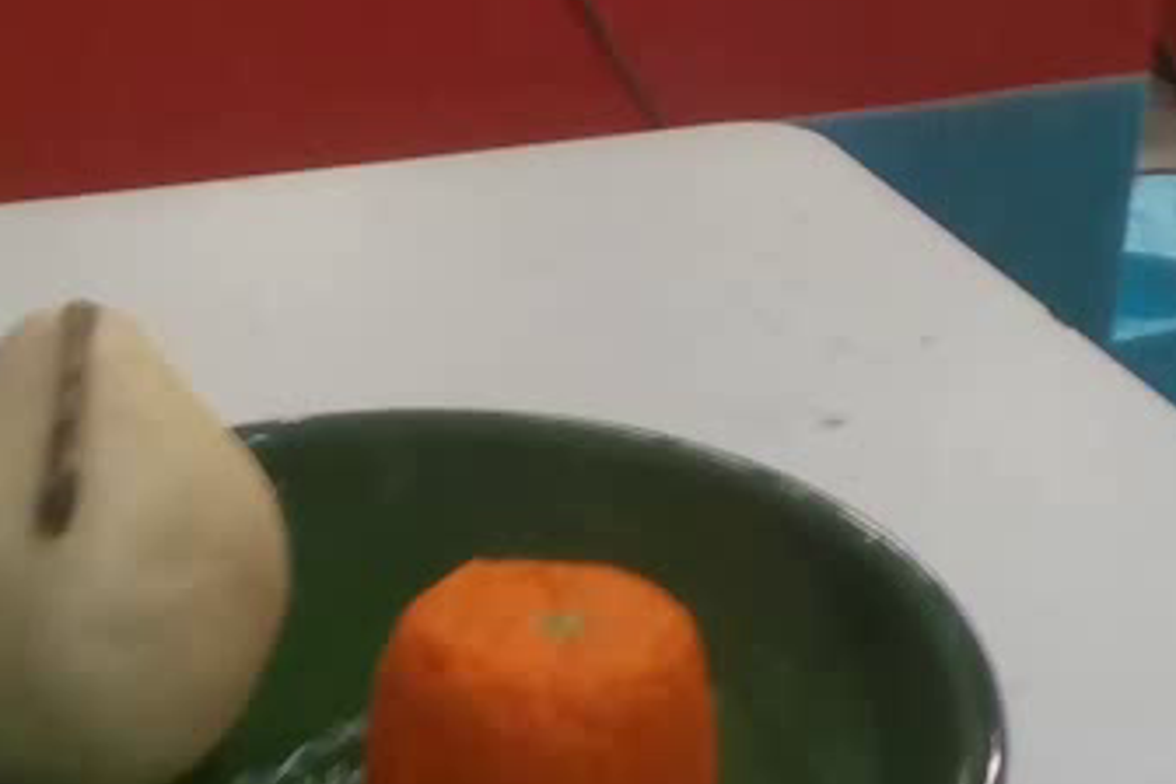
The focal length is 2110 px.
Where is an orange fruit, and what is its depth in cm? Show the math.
Position in the image: (540, 733)
Edges: (369, 754), (715, 754)
Span in pixels = 715 - 369 = 346 px
Actual span ≈ 6.1 cm
Depth = focal length × actual span / span in pixels = 2110 × 6.1 / 346 = 37.2 cm
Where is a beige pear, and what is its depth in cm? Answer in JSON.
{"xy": [75, 540], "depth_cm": 35.9}
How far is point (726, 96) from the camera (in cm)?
102.4
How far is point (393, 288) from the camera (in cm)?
62.4
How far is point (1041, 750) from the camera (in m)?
0.423
